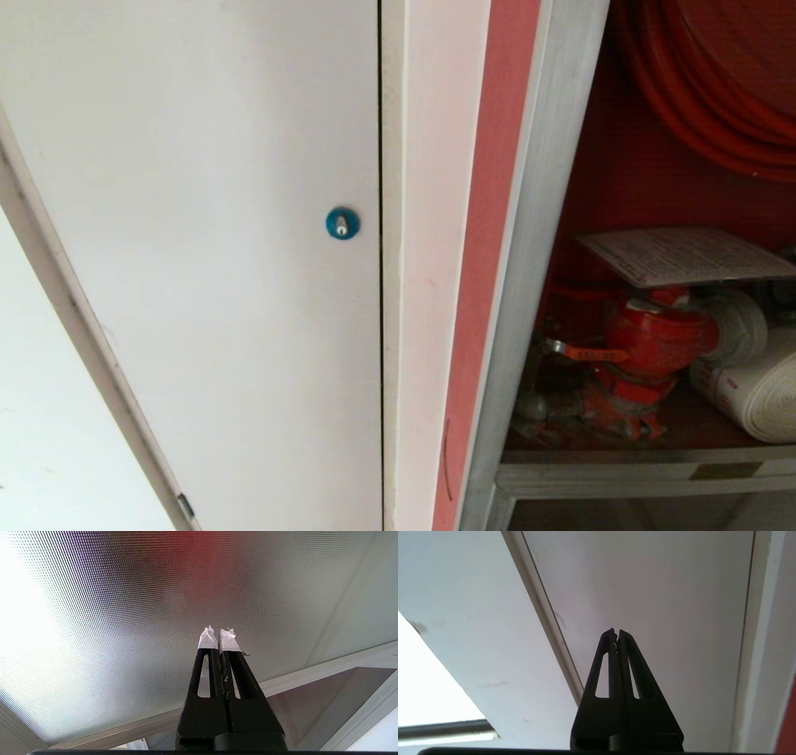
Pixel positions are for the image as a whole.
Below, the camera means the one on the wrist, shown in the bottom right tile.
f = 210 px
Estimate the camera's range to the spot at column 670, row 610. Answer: About 52.9 cm from the camera.
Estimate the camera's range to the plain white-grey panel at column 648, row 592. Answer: About 51.4 cm from the camera.
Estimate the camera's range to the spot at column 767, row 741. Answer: About 68.9 cm from the camera.
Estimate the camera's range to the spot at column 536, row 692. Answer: About 69.4 cm from the camera.
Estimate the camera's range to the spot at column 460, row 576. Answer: About 51.9 cm from the camera.
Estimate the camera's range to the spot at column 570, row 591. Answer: About 53.6 cm from the camera.
